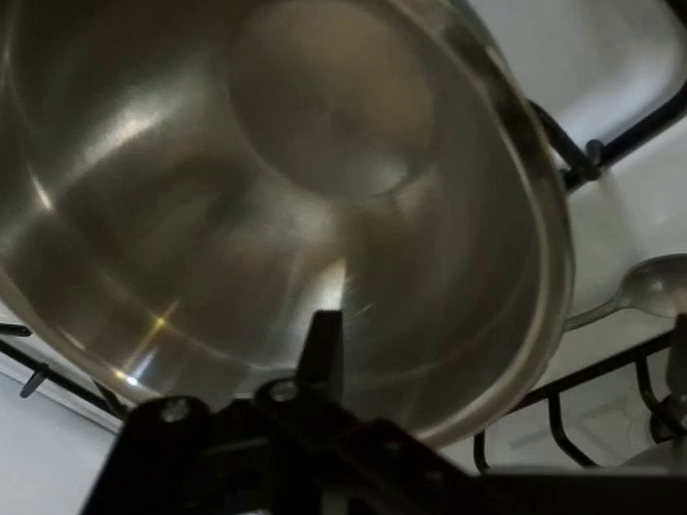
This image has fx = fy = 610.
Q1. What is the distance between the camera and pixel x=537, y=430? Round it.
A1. Approx. 0.37 metres

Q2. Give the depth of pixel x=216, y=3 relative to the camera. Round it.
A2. Approx. 0.19 metres

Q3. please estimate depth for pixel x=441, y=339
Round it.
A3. Approx. 0.20 metres

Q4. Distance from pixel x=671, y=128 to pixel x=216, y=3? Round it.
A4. Approx. 0.17 metres

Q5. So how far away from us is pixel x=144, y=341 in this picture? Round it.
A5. Approx. 0.22 metres

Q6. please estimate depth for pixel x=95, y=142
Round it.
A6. Approx. 0.20 metres

